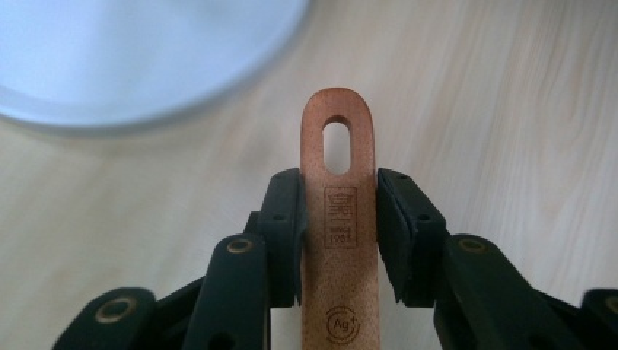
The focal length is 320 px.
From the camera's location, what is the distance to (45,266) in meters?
0.134

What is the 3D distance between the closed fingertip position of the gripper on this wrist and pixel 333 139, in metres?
0.045

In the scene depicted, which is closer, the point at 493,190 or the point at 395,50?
the point at 493,190

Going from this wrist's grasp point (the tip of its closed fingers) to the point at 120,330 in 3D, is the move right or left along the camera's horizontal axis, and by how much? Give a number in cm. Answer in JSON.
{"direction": "left", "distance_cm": 4.0}

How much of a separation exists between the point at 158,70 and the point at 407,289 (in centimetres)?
14.5

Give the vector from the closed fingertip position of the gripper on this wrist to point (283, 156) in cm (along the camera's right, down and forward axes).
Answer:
(-2.2, -1.6, 3.8)

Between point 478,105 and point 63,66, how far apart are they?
208 mm

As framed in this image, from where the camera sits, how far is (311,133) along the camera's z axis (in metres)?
0.098

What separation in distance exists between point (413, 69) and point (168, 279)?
0.157 meters

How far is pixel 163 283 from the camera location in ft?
0.439

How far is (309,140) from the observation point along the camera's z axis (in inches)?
3.85

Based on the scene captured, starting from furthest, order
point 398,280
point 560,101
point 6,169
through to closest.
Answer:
1. point 560,101
2. point 6,169
3. point 398,280

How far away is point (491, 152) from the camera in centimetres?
15.6

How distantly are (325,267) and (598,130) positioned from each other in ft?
0.553

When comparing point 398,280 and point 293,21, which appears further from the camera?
point 293,21

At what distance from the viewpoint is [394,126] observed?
0.158 m

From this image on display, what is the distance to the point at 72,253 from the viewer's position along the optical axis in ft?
0.446

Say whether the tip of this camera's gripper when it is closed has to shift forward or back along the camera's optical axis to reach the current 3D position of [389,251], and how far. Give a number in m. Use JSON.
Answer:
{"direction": "back", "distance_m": 0.027}

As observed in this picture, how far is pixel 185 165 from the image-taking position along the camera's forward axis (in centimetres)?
14.9

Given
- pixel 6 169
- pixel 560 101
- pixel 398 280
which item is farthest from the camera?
pixel 560 101

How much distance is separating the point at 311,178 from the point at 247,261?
1.46 inches

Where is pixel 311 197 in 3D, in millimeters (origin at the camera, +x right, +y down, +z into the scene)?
(1, 7, 94)

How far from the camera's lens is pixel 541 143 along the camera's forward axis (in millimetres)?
158

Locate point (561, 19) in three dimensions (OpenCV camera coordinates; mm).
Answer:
(146, -90, 181)

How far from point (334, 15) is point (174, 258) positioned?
15.0cm

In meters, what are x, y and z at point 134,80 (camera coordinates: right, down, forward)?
(-0.083, -0.045, 0.150)

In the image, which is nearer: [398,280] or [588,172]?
[398,280]
